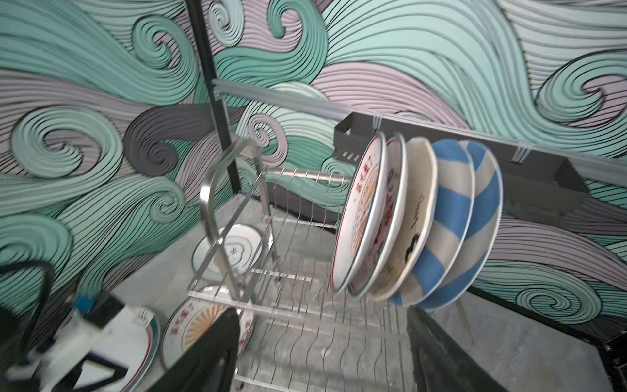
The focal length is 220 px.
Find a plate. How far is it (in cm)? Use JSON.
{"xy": [458, 281], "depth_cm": 20.3}
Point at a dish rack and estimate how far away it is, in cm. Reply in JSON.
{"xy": [327, 342], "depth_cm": 50.1}
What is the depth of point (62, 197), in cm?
48.5
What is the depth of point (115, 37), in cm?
49.1
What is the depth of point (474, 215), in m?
0.202
